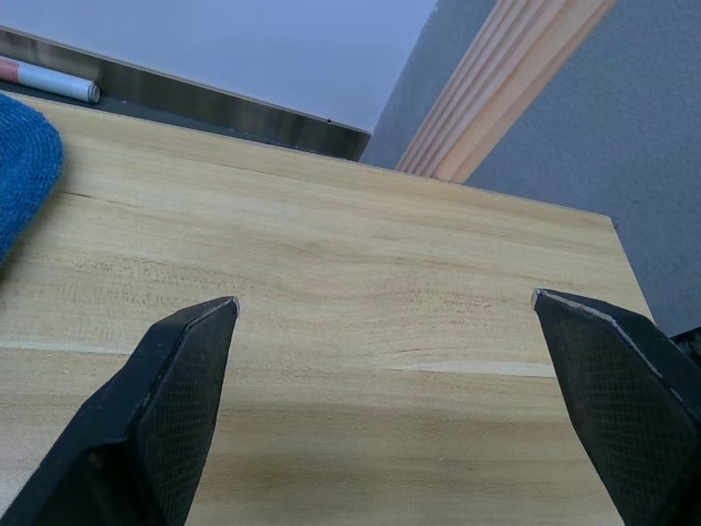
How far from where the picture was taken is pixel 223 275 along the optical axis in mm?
161

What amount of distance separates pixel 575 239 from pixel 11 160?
0.265 meters

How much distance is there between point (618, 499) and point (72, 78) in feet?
3.691

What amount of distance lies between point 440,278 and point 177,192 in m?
0.118

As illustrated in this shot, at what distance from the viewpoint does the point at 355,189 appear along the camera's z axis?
0.674 feet

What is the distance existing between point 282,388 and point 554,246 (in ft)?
0.534

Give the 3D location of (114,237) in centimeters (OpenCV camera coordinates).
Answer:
(-8.7, -0.8, 15.5)

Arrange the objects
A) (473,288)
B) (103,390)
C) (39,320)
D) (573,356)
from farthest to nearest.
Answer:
(473,288) > (39,320) > (573,356) > (103,390)

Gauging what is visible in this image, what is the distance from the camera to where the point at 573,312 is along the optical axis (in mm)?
88

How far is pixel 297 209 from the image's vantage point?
0.188 meters

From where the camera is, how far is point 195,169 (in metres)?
0.183

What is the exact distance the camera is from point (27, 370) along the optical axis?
4.89 inches

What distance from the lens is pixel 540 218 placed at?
23.3 centimetres

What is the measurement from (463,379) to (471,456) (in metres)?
0.028

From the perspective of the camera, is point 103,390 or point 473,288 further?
point 473,288

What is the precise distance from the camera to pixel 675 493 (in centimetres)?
6.1

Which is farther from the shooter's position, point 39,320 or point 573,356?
point 39,320

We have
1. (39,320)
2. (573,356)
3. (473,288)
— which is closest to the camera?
(573,356)

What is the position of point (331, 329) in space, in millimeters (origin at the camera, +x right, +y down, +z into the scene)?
(-8, 26, 160)

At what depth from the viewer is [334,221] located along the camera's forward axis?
0.624 feet

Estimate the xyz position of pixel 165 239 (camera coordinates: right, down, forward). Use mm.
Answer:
(-70, -7, 161)

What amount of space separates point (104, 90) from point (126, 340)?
3.363ft
